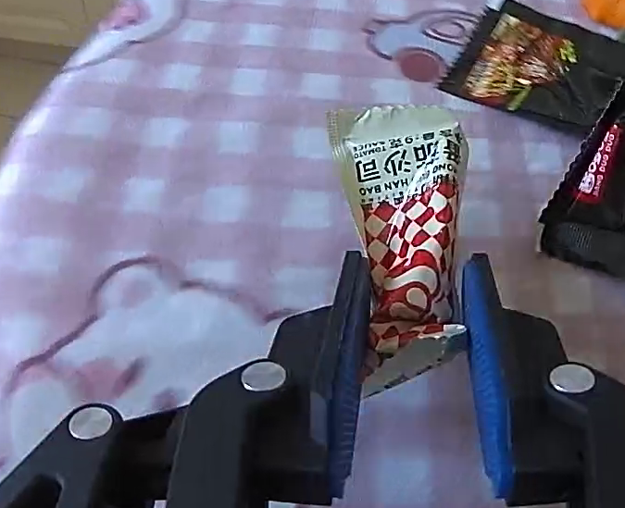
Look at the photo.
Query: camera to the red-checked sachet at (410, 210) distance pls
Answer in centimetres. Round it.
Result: about 13 centimetres
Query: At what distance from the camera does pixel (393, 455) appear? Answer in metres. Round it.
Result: about 0.13 metres
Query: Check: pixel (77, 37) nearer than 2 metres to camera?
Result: yes
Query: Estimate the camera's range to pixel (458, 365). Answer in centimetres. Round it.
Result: about 14 centimetres
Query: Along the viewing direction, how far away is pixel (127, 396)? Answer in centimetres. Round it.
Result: about 13 centimetres
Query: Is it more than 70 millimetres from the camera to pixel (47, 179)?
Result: yes
